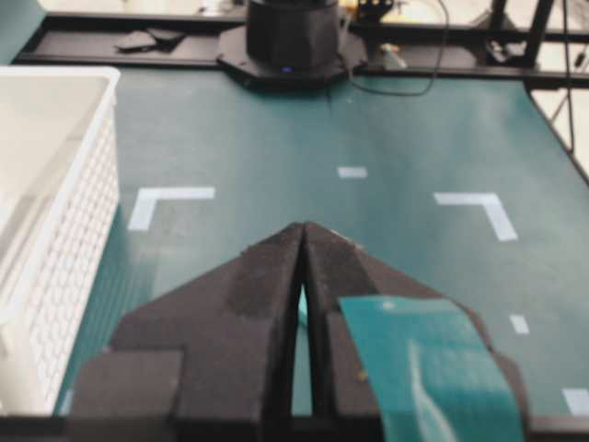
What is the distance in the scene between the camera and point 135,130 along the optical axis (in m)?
0.658

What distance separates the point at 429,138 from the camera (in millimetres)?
665

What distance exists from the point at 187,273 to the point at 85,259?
0.082 metres

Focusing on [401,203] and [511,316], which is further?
[401,203]

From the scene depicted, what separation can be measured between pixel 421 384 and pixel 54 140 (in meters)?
0.518

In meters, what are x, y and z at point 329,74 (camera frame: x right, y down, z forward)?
(0.059, -0.185, 0.755)

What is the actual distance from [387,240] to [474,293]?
88mm

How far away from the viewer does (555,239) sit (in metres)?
0.529

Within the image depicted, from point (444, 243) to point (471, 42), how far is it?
0.507m

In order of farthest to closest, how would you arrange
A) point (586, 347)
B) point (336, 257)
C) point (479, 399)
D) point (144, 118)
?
point (144, 118) > point (586, 347) > point (336, 257) > point (479, 399)

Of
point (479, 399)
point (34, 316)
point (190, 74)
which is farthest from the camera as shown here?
point (190, 74)

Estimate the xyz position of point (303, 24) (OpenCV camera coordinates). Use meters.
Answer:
(0.024, -0.243, 0.738)

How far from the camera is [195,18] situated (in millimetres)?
936

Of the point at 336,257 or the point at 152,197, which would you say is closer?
the point at 336,257

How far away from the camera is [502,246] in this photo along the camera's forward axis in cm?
51.9

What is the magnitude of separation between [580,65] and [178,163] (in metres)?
0.663

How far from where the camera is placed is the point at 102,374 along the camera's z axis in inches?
2.87

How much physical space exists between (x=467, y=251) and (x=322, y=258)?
0.424 meters

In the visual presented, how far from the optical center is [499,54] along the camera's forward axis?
864mm

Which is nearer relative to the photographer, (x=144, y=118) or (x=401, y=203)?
(x=401, y=203)

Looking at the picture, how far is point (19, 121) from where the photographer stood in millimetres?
517

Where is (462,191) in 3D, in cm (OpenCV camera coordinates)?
(17.8, -2.5, 58.4)

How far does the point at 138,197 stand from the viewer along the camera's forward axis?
558 millimetres
